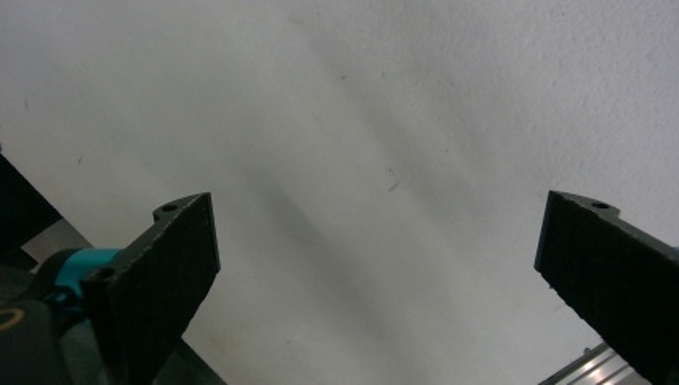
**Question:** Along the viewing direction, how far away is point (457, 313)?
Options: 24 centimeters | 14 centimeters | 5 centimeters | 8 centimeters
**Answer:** 14 centimeters

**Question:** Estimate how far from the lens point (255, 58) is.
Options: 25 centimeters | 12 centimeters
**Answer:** 12 centimeters

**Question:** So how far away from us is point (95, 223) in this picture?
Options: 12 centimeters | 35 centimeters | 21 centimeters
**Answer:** 12 centimeters

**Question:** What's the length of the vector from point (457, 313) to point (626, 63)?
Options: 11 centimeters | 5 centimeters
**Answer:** 11 centimeters

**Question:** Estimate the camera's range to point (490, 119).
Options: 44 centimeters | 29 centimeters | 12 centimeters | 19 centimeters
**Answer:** 12 centimeters

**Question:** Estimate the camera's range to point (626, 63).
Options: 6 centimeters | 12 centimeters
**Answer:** 12 centimeters

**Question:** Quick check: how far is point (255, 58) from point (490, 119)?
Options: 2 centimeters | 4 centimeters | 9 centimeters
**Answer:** 9 centimeters

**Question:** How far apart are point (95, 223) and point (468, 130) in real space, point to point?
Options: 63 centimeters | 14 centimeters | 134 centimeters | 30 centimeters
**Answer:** 14 centimeters

